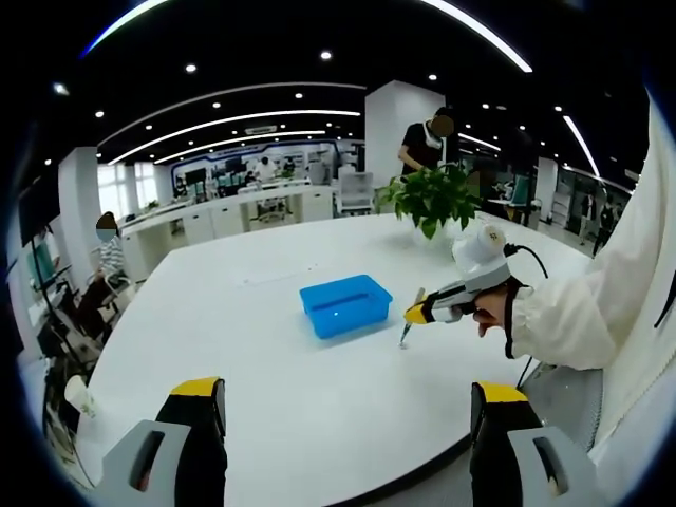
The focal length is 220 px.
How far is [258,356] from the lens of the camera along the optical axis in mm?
366

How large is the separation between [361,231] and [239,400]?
861 mm

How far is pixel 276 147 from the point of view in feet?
15.560

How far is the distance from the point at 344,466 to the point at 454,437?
5.94 inches

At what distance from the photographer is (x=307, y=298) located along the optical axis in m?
0.482

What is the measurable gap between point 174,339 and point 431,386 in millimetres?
534

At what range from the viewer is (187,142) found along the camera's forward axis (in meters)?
3.900

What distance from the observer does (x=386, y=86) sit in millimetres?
2423

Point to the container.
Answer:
[346, 305]

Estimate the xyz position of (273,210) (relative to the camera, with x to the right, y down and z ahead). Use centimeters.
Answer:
(-171.5, -140.0, 455.7)

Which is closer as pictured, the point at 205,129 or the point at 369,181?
the point at 369,181

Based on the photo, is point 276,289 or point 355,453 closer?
point 355,453

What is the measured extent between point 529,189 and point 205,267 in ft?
6.996

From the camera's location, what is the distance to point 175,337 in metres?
0.383

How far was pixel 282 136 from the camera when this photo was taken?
4.660 m

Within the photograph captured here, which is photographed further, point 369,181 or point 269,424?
point 369,181

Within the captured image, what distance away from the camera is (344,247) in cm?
83.5

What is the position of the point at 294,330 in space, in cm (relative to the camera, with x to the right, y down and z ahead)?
(-11.5, 11.3, 43.3)

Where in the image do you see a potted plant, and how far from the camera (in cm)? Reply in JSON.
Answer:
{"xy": [432, 201], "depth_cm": 64.5}
